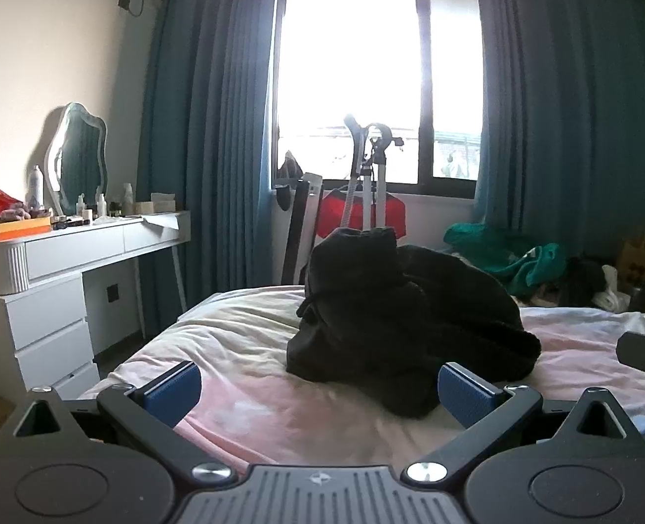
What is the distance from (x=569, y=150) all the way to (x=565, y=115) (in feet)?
0.71

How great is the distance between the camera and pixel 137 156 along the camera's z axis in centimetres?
204.6

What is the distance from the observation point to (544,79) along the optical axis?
1730 millimetres

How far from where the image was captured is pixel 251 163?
1.96 metres

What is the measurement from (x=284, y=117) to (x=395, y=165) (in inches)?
28.76

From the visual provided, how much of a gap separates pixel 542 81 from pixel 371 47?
1061mm

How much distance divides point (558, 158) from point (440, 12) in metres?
1.12

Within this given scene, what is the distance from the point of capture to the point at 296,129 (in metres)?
2.15

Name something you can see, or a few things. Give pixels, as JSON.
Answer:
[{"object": "garment steamer stand", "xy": [366, 173]}, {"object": "white dressing table", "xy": [65, 263]}, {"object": "black garment", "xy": [406, 318]}]

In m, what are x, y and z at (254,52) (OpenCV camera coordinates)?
(-0.375, -1.189, 1.849)

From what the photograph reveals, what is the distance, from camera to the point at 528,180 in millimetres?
1857

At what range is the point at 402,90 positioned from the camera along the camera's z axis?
2.04 m

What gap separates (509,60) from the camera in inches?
68.73

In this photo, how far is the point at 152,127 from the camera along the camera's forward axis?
6.572 feet

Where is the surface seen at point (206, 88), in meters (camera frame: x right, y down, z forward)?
(-0.658, -1.006, 1.905)
